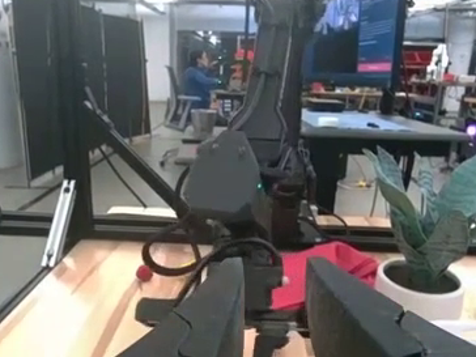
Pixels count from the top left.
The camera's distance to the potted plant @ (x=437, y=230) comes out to seventeen inches.
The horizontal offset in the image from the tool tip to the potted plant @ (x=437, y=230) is eight inches right.
